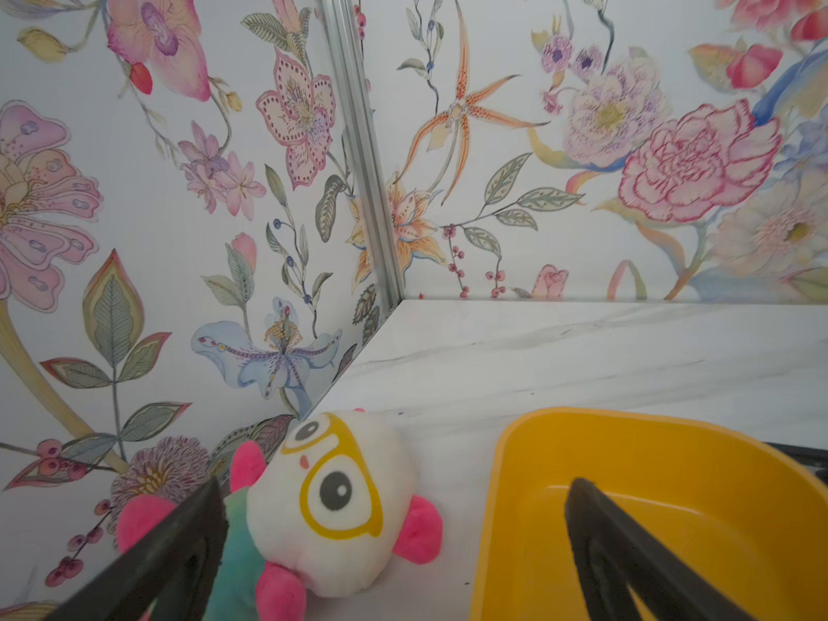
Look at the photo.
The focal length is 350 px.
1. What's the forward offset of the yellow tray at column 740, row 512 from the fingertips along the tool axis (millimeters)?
75
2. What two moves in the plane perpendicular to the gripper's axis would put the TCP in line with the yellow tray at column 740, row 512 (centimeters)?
21.6 to the right, 11.8 down
